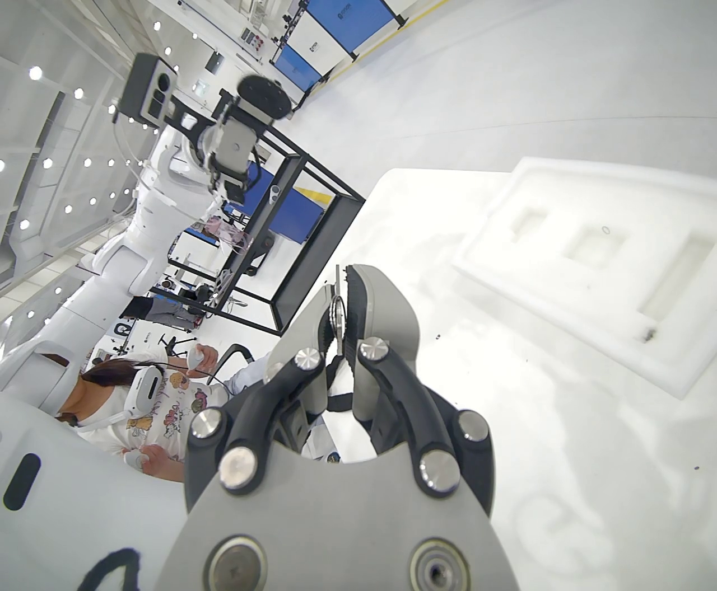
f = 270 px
Is it the case that pixel column 388, row 389 is closer to the camera than pixel column 412, row 56?
yes
which of pixel column 464, row 31 and pixel column 103, row 217 does the camera see from farther away
Tell me briefly.
Pixel column 103, row 217 is deeper.
Say how far pixel column 412, row 56 is from pixel column 415, row 165. [meters] Tell me briefly.
The distance is about 1.53 meters.
